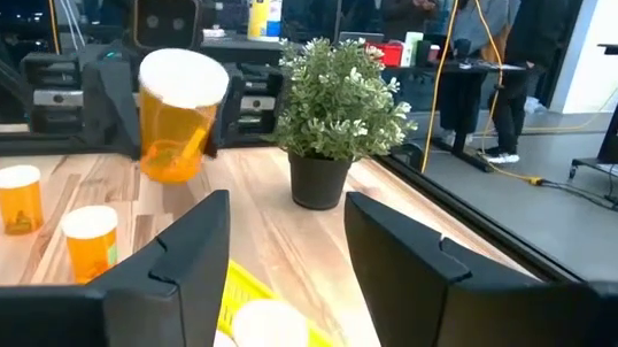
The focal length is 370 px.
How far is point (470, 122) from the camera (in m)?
3.011
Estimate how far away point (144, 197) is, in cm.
50.7
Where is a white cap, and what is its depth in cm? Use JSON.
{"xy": [183, 76], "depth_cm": 18.7}
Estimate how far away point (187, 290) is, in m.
0.064
